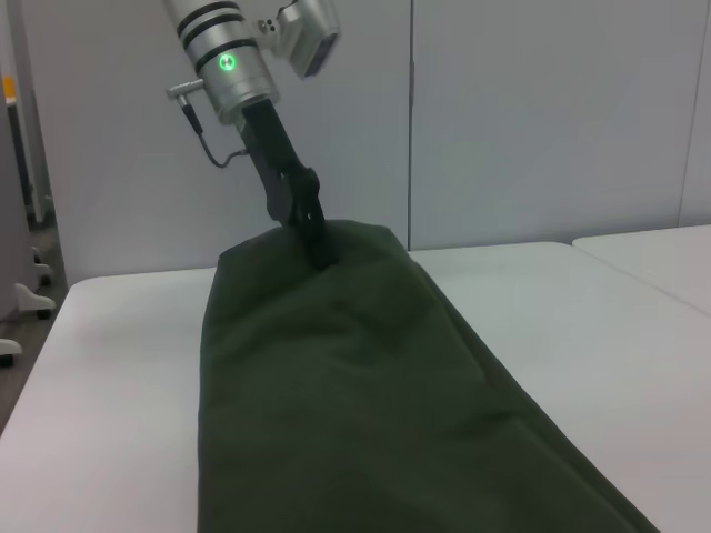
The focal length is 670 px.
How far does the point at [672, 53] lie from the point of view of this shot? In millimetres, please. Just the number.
855
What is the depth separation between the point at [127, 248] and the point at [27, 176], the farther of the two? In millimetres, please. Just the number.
2280
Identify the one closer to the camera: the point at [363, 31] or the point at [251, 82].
point at [251, 82]
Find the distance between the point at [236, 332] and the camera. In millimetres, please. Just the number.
516
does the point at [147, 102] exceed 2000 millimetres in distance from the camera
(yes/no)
No.
